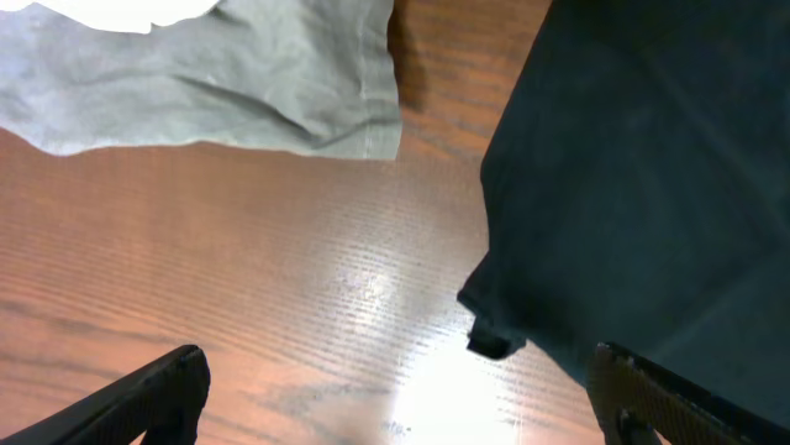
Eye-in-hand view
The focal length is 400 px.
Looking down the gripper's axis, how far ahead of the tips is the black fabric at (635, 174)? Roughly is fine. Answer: The black fabric is 0.17 metres ahead.
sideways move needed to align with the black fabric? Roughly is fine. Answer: It comes to 0.15 metres to the right.
